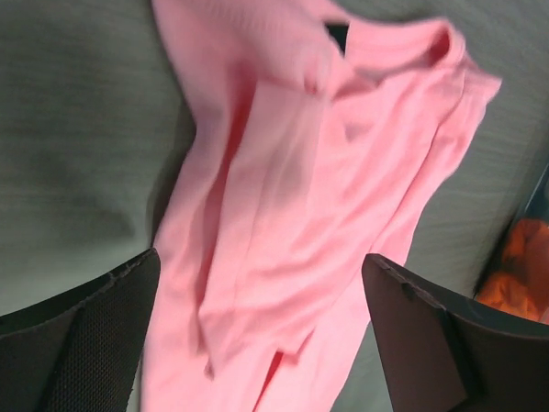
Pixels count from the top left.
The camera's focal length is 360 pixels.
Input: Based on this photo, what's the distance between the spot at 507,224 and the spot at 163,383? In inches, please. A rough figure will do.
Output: 18
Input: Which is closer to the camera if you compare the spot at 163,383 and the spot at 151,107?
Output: spot at 151,107
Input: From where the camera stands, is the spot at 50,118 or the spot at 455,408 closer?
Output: spot at 455,408
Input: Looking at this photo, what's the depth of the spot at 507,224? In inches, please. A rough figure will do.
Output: 19
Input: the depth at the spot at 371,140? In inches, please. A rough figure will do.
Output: 8
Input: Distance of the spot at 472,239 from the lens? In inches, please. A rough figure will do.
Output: 16
